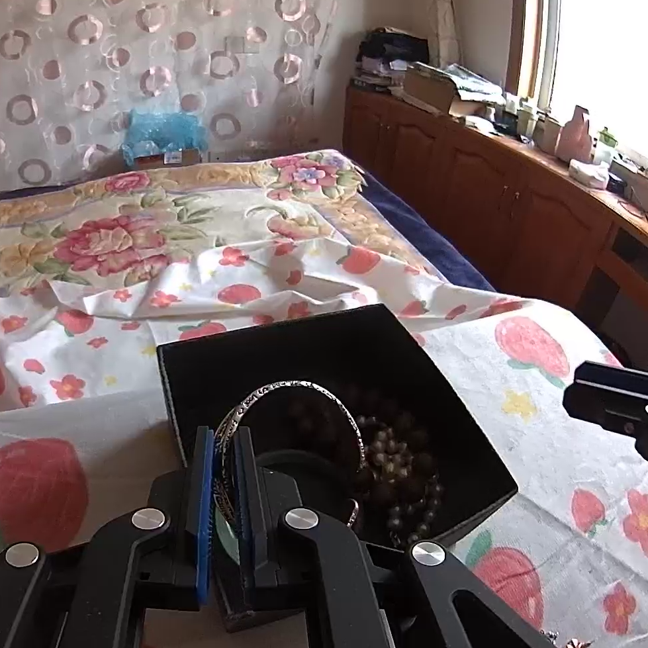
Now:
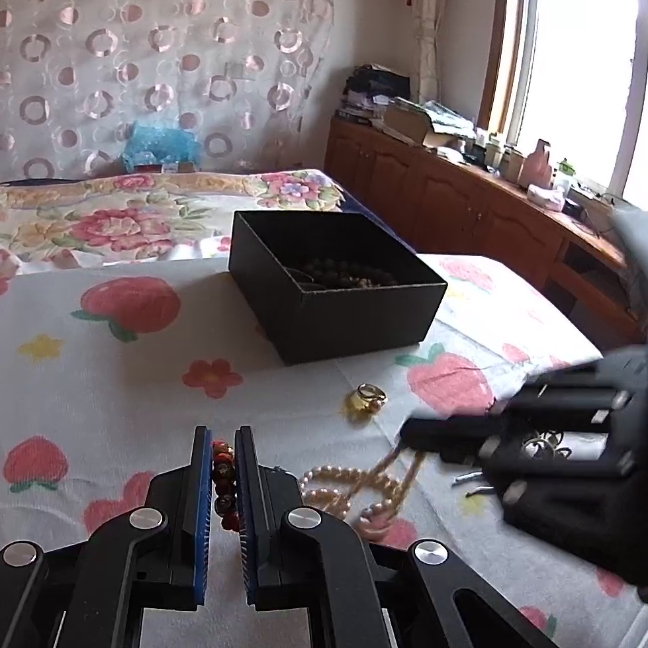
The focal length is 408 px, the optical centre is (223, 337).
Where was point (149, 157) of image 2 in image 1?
[150, 146]
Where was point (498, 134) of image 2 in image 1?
[529, 98]
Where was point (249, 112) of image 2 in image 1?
[256, 88]
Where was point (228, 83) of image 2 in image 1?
[229, 59]
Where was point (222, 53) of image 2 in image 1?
[220, 27]
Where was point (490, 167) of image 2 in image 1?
[524, 137]
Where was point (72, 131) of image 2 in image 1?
[65, 127]
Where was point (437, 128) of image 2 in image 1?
[463, 95]
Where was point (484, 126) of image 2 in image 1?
[514, 90]
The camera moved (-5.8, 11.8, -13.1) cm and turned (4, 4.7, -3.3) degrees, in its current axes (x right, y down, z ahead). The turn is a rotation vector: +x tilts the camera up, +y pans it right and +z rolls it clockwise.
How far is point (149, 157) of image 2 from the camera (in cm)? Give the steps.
Match in image 1: (150, 146)
Lens distortion: too large to triangulate
Estimated depth: about 181.2 cm
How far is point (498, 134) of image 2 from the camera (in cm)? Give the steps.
Match in image 1: (529, 98)
Lens distortion: too large to triangulate
Estimated depth: about 148.6 cm
